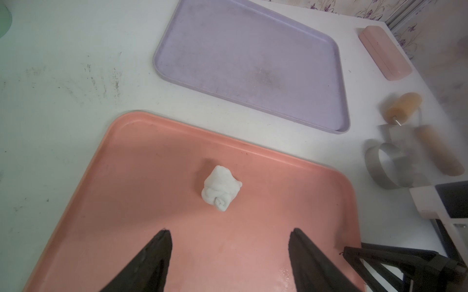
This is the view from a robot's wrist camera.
**How far forward, along the gripper's axis, is the pink tray at 151,177 from the tips of the jaws?
(A) 23 cm (B) 11 cm (C) 46 cm (D) 6 cm**
(B) 11 cm

**teleop check: sideways distance from claw to the pink tray at 151,177?
(A) right: 11 cm (B) left: 11 cm**
(B) left: 11 cm

